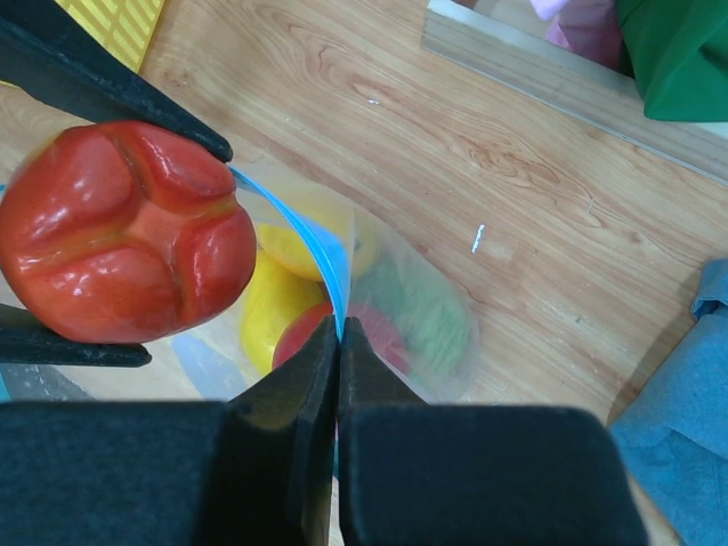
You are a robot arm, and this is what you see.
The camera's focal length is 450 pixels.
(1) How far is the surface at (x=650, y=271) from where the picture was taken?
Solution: The surface at (x=650, y=271) sits about 37.3 centimetres away.
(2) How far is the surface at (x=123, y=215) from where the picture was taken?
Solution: The surface at (x=123, y=215) sits about 11.0 centimetres away.
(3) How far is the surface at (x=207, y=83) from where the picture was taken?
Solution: The surface at (x=207, y=83) sits about 40.8 centimetres away.
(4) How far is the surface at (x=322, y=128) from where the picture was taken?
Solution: The surface at (x=322, y=128) sits about 39.9 centimetres away.
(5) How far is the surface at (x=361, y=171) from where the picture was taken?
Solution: The surface at (x=361, y=171) sits about 39.2 centimetres away.
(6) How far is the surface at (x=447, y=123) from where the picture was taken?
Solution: The surface at (x=447, y=123) sits about 39.6 centimetres away.
